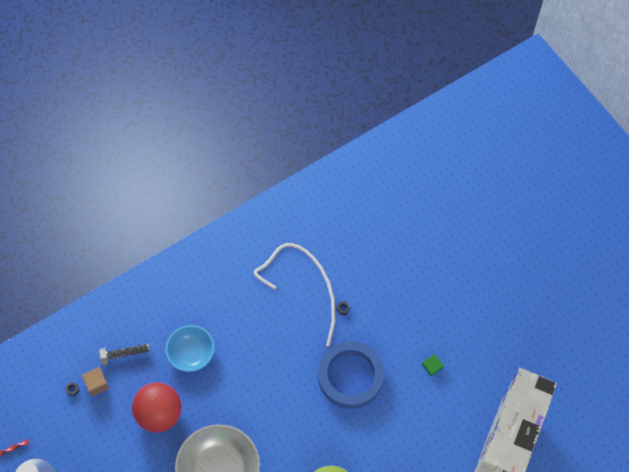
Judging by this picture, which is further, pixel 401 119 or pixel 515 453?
pixel 401 119

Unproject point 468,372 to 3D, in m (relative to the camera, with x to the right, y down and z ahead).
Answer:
(0.249, 0.221, 1.791)

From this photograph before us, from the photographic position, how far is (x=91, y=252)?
2562mm

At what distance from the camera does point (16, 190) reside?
2.63m

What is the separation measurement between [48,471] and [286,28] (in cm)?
152.7

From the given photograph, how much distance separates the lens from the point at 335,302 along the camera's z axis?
1842mm

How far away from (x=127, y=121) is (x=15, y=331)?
585mm

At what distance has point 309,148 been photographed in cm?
267.3

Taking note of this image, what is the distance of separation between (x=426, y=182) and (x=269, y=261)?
0.31 meters

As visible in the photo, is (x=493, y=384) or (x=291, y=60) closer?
(x=493, y=384)

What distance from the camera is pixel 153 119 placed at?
270.9 cm

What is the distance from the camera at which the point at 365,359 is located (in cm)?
180.0

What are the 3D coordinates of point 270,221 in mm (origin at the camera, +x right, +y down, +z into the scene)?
(-75, -25, 1904)

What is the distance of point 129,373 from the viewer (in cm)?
179.2

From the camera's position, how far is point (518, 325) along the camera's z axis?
1.82 m

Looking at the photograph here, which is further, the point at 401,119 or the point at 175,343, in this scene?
the point at 401,119

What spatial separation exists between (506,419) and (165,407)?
51.9 cm
